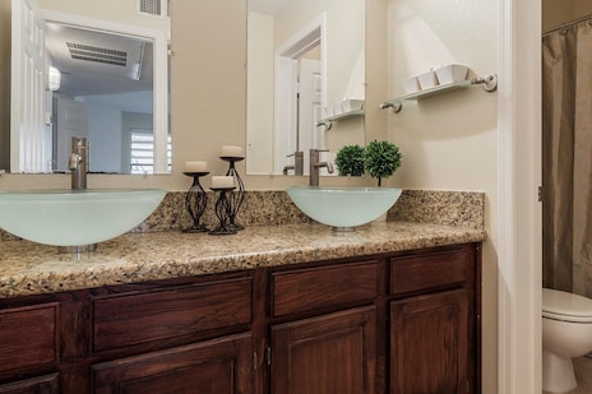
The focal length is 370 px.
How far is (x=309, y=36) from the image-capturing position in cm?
173

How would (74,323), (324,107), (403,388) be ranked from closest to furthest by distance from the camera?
1. (74,323)
2. (403,388)
3. (324,107)

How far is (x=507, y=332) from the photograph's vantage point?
131cm

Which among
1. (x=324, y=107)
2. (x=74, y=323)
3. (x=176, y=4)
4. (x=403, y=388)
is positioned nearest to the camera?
(x=74, y=323)

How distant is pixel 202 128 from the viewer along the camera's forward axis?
1487 millimetres

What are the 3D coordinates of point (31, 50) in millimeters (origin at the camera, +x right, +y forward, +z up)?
(-850, 1277, 477)

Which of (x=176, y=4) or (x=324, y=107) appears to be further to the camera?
(x=324, y=107)

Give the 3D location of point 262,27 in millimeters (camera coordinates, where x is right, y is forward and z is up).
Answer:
(-138, 1584, 721)

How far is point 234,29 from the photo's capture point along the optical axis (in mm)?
1527

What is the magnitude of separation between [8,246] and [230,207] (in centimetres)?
65

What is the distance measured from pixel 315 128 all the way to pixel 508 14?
885 mm

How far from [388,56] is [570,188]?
1.41 metres

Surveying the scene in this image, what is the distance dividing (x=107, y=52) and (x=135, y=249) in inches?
30.4

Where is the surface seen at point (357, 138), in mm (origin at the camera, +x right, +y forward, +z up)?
(315, 1843, 296)

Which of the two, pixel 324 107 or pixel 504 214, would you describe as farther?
pixel 324 107

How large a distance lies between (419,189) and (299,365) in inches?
38.4

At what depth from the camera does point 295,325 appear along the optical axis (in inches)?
40.8

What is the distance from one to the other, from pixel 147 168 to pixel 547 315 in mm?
1836

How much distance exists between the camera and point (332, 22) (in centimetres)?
178

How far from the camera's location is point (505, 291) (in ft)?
4.30

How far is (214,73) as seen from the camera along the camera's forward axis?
1500mm

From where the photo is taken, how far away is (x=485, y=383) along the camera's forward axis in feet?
4.52

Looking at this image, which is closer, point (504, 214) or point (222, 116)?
point (504, 214)
